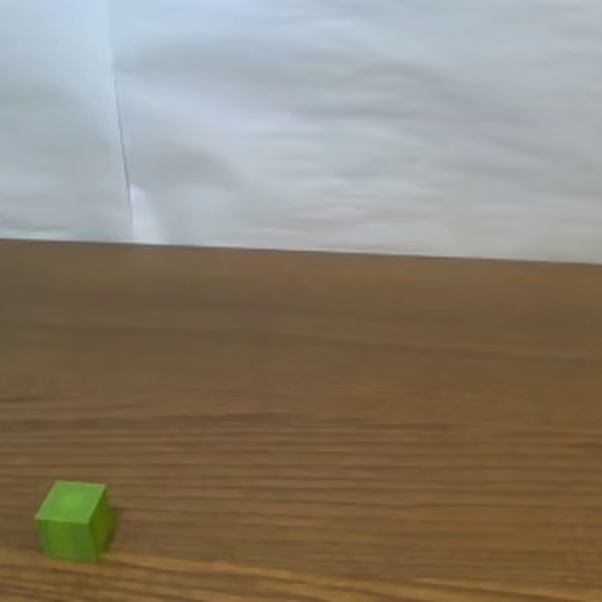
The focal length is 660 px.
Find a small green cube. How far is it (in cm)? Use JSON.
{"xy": [75, 514], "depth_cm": 30.8}
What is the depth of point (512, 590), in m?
0.30
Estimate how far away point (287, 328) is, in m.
0.51
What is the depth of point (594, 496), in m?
0.36
